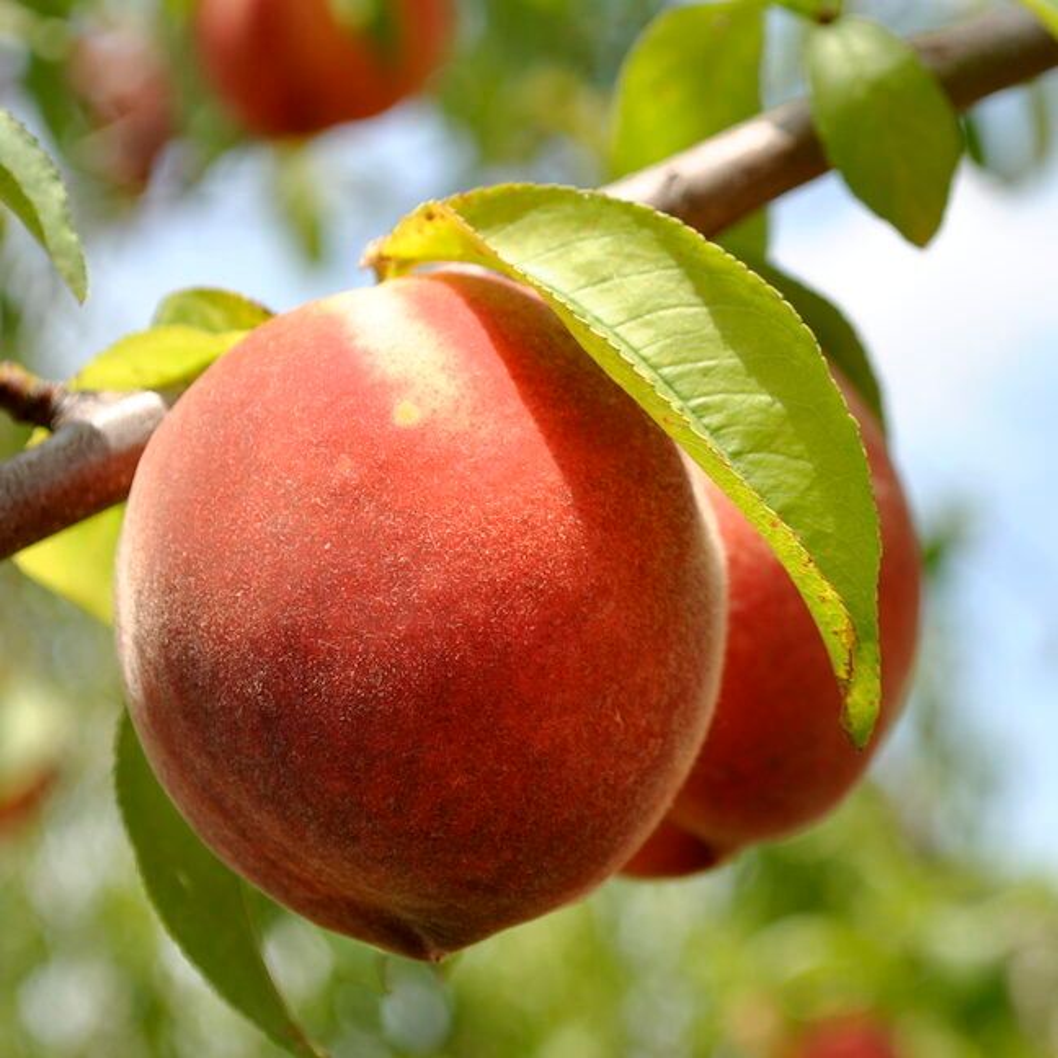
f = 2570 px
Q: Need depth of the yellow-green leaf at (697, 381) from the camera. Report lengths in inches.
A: 11.7 inches.
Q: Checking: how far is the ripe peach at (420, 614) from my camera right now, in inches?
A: 11.3 inches.
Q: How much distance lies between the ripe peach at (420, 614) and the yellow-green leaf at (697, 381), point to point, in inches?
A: 1.7 inches.
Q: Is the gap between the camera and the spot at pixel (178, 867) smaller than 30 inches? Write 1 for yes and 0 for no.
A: 1
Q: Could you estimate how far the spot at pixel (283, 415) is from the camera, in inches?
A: 11.9 inches.
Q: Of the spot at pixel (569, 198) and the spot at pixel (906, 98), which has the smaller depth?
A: The spot at pixel (569, 198).
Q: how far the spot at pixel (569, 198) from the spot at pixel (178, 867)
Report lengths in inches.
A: 4.3 inches.
